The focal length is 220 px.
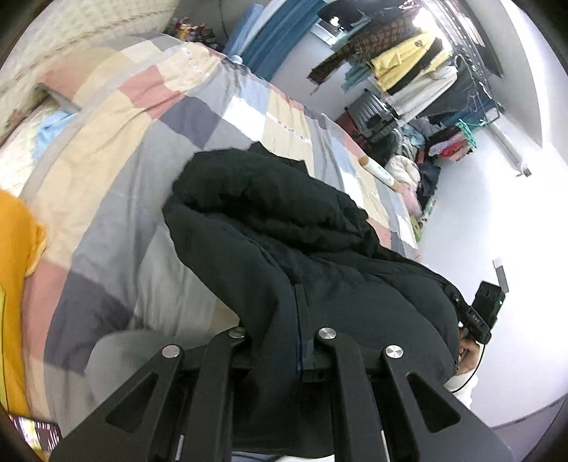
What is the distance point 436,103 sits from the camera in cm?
117.4

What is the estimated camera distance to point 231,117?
65.1cm

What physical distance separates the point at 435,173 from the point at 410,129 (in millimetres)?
555

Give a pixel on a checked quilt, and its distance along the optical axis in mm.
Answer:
(142, 149), 392 mm

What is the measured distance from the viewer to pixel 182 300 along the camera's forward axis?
0.35 meters

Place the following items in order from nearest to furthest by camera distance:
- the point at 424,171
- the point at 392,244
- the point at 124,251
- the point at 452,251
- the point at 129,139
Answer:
the point at 124,251, the point at 129,139, the point at 392,244, the point at 452,251, the point at 424,171

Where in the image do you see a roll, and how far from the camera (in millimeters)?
[378, 172], 1162 millimeters

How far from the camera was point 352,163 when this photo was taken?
3.475 ft

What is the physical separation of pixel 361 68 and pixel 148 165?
1.93 metres

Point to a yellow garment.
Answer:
(14, 284)

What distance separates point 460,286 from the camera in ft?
4.49

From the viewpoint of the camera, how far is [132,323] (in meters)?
0.27

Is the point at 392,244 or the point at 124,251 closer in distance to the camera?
the point at 124,251

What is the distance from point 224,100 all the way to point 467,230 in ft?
6.97

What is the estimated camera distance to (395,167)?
194.2cm

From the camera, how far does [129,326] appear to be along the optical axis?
0.27 meters

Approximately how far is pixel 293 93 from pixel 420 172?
1.66 meters

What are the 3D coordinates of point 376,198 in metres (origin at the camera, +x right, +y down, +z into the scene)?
(0.493, -0.187, 1.057)

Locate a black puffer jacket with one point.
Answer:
(302, 248)

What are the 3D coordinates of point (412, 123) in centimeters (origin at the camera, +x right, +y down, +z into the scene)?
(143.1, -120.1, 184.9)

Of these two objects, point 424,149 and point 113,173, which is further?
point 424,149
